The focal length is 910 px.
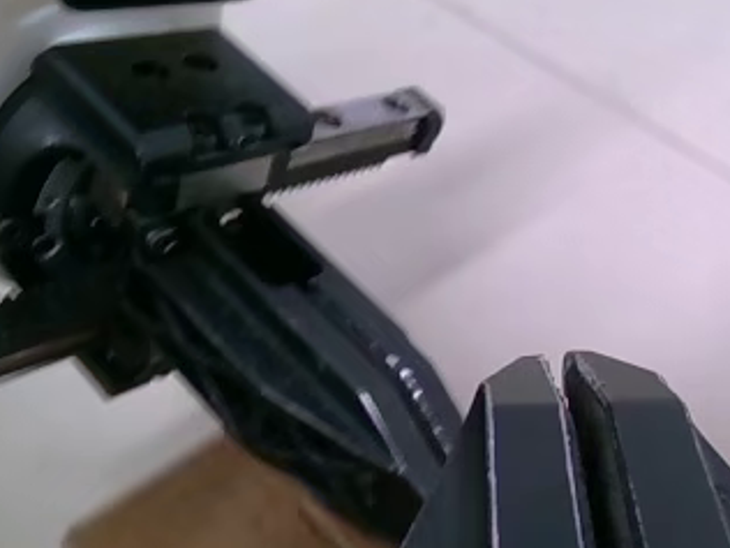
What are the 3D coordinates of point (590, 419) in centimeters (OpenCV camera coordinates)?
(2.0, 1.3, 7.6)

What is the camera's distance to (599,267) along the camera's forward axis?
264 millimetres

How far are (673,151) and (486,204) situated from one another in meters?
0.07

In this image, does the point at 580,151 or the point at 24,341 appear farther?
the point at 580,151

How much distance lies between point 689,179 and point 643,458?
24.2 cm

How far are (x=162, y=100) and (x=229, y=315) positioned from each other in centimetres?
3.4

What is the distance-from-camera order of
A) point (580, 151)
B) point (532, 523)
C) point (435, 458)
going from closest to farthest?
point (532, 523) < point (435, 458) < point (580, 151)

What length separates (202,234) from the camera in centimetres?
14.6

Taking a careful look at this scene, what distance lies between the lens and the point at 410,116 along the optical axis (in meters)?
0.17

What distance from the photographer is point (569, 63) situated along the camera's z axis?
13.89 inches

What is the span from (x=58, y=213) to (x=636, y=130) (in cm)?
22.1

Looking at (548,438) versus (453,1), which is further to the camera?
(453,1)

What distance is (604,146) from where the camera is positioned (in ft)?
1.02

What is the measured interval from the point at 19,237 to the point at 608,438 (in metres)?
0.11

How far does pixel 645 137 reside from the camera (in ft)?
1.02

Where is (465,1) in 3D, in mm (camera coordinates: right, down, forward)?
(44, -118, 402)

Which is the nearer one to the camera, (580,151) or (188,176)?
(188,176)

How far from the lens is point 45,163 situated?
0.491 feet

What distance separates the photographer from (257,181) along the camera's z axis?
15.1cm

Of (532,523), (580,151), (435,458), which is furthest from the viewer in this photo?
(580,151)

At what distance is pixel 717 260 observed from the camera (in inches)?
10.23

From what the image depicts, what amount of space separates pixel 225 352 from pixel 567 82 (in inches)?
9.62

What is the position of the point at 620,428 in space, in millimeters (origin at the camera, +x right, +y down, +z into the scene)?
(21, 13, 72)
